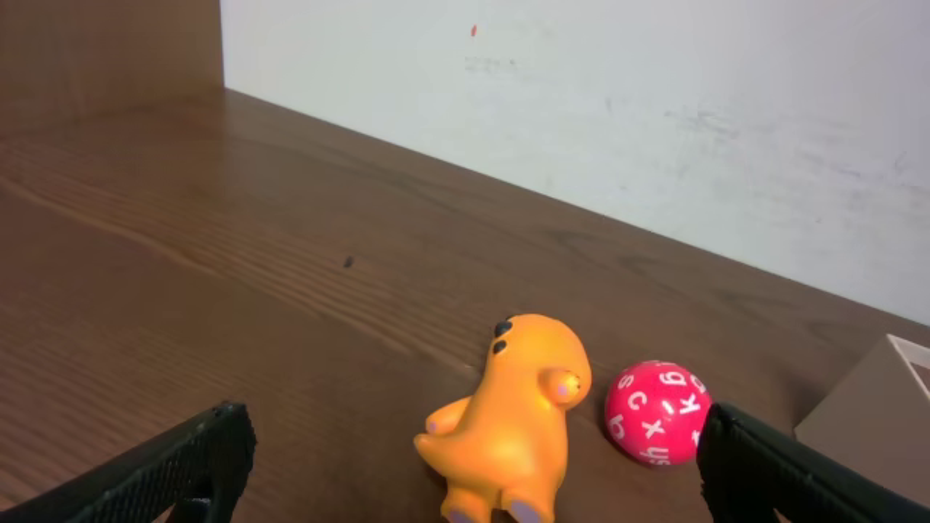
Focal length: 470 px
> tcp to the orange toy along the approach axis, how far
About 9.1 cm.
> To center the orange toy on the gripper's axis, what sideways and vertical motion is required?
1.3 cm right, 10.1 cm down.
> Horizontally speaking, is the red lettered ball right of the tool tip?
Yes.
> How far ahead along the tool axis is the red lettered ball from the TCP?
About 14.6 cm.
